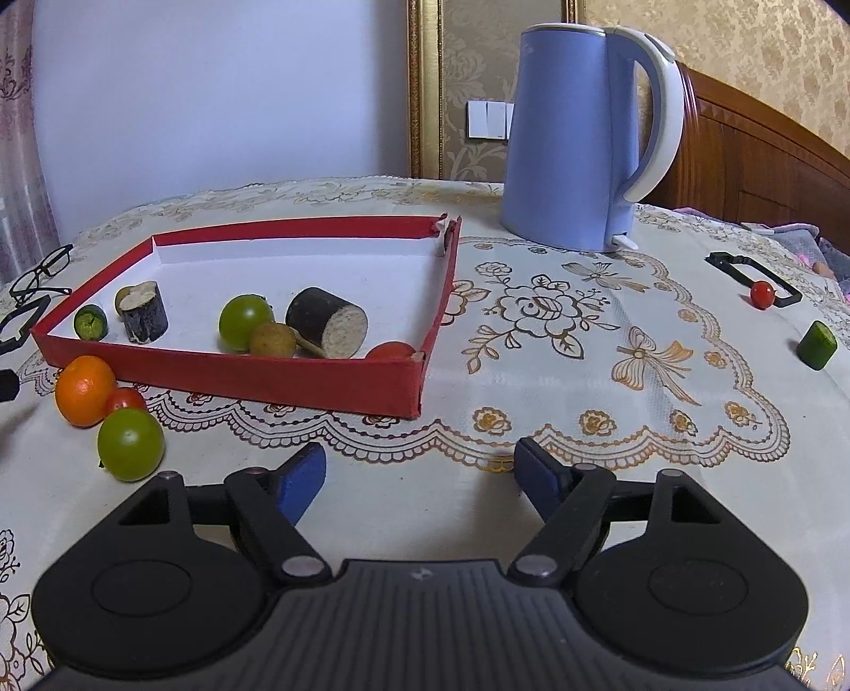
> If the green fruit at (131, 440) were packed so it is in the same image column as the dark-barked sugarcane chunk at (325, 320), would that mean pushing it left?
no
> If this photo were rotated 180 degrees, would the dark-barked sugarcane chunk end up to the right or left of the green fruit at (131, 440)?
left
> If the image is covered over from the bottom upward, is the green fruit at (131, 440) hidden before the dark-barked sugarcane chunk?
yes
> Suppose the wrist-camera picture is spun 180 degrees. Of the dark-barked sugarcane chunk or the green fruit at (131, 440), which ends up closer to the image's bottom?
the dark-barked sugarcane chunk
